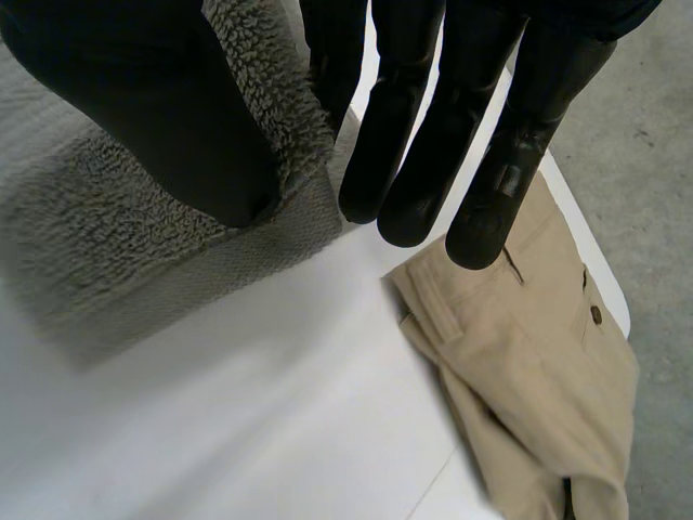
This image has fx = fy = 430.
### From the camera, how far is the point at 661,116? I need it in m.
It's about 0.524 m away.

### From the camera, how far is the point at 578,104? I need it in m.
It's about 0.575 m away.

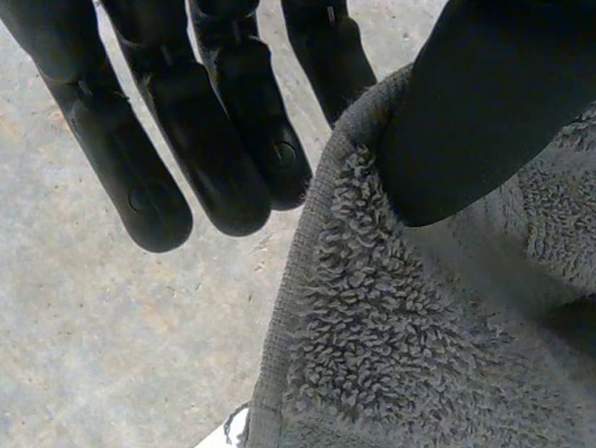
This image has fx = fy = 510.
### From the camera, how far is the point at 124,402? I need it in m.
It's about 0.602 m away.

### From the camera, how far is the point at 170,442? I need it in m.
It's about 0.611 m away.

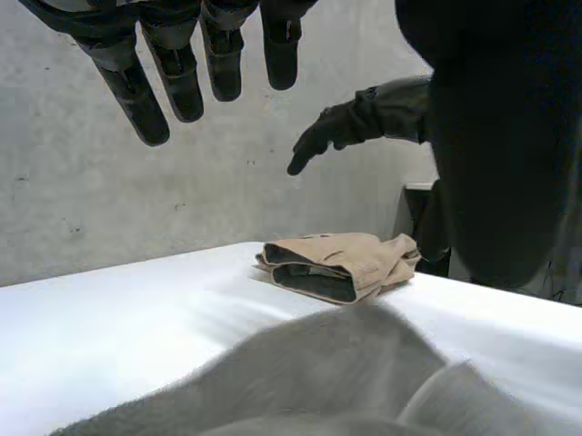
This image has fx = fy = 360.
### From the camera, how far is the point at 55,319? I need it in m.
It's about 0.434 m away.

### From the camera, how far is the point at 344,166? I need it in m.
It's about 1.275 m away.

